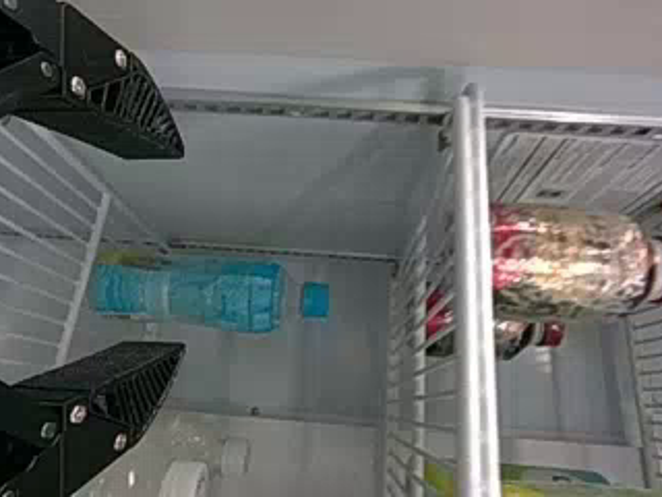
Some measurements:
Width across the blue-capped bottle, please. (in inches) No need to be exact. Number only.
2

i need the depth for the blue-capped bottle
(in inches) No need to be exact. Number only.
15

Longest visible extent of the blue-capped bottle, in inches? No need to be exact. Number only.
8

